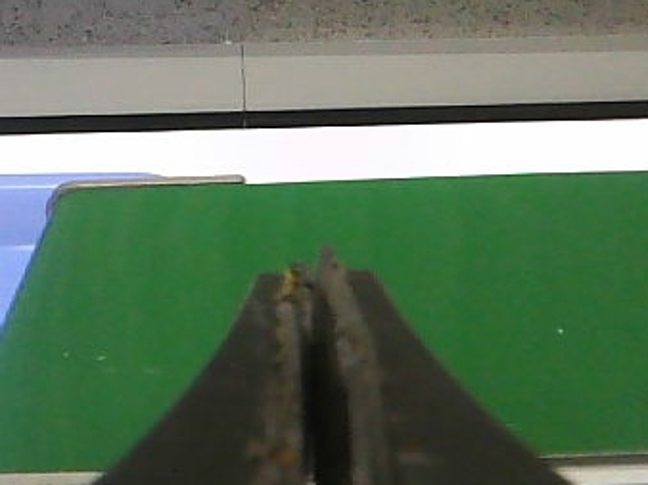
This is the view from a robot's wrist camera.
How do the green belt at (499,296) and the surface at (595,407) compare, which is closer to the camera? The surface at (595,407) is in front.
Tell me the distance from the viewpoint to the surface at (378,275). The camera is 32.6 cm from the surface at (378,275).
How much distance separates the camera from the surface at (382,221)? It's 35.5 cm away.
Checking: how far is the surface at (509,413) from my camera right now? 27.1 cm, roughly.
